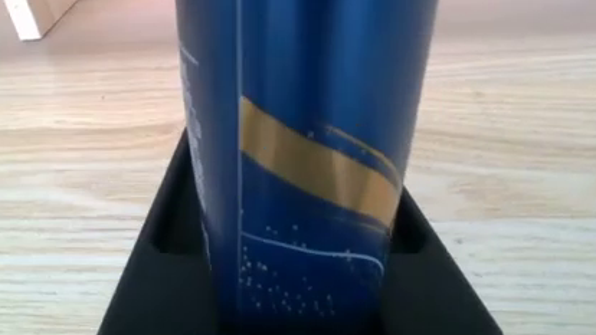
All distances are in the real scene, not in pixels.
Quick check: how far is the spot at pixel column 16, row 311 from the spot at pixel column 35, row 82?
From the spot at pixel column 16, row 311 to the spot at pixel column 35, row 82 it is 168 millimetres.
By what amount is the spot at pixel column 547, row 144 deeper than the spot at pixel column 16, row 311?
The spot at pixel column 547, row 144 sits deeper in the scene than the spot at pixel column 16, row 311, by 59 millimetres.
By how much does the camera's distance to the spot at pixel column 23, row 81 exceed its distance to the spot at pixel column 55, row 235?
The camera's distance to the spot at pixel column 23, row 81 is greater than its distance to the spot at pixel column 55, row 235 by 94 millimetres.
From the camera, how far is the spot at pixel column 490, row 187?
The z-distance from the camera to the spot at pixel column 490, row 187 is 195 millimetres.
So how far away from us is the spot at pixel column 271, row 46 in this picture?
Along the camera's viewing axis, the spot at pixel column 271, row 46 is 48 millimetres out.
From the camera, how far is the spot at pixel column 35, row 82?
The distance between the lens and the spot at pixel column 35, row 82 is 271 millimetres.
Find the distance between the spot at pixel column 23, row 81 and the spot at pixel column 547, row 144.
Between the spot at pixel column 23, row 81 and the spot at pixel column 547, row 144, the distance is 286 millimetres.
